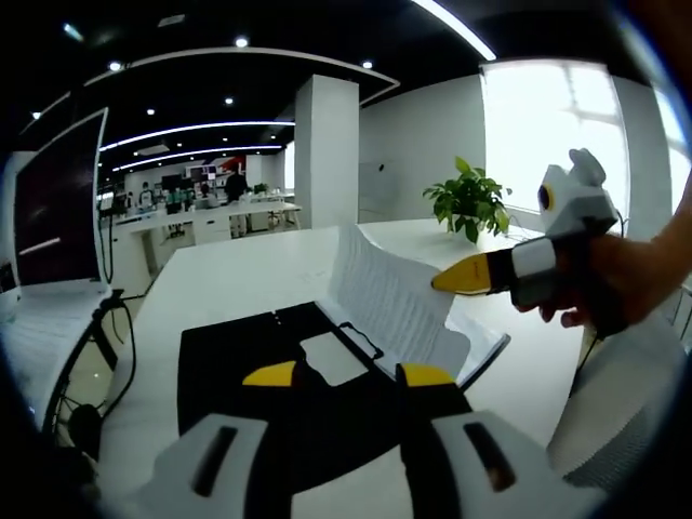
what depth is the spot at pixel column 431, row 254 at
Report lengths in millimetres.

769 mm

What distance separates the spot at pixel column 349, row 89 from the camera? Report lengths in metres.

2.603 m

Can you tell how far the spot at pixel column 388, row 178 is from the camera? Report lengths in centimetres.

343.4 cm

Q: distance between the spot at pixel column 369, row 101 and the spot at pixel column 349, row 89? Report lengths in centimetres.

108.3 cm

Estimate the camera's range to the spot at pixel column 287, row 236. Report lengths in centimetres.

100.9 cm

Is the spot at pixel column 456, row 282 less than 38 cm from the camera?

yes

